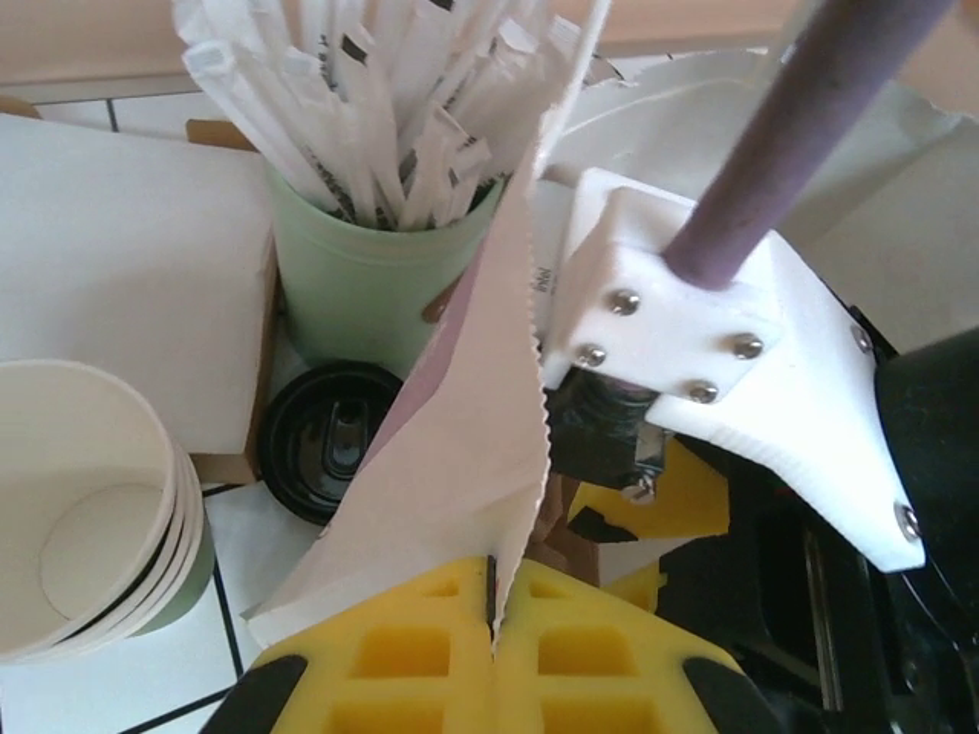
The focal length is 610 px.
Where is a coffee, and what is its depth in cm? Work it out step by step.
Position in the image: (326, 445)
Edges: (279, 501), (352, 361)
Span in pixels = √((352 − 279)² + (501 − 361)²) = 158 px
Actual span ≈ 8.5 cm
Distance from the camera = focal length × actual span ÷ span in pixels = 610 × 8.5 ÷ 158 = 32.8 cm
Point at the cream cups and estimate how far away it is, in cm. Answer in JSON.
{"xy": [84, 535], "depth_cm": 26.3}
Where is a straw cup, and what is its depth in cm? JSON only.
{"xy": [375, 291], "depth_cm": 28.4}
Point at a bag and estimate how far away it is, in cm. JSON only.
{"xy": [459, 459], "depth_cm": 9.8}
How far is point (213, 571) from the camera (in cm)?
31.0
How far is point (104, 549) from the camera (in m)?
0.263
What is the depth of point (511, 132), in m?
0.241
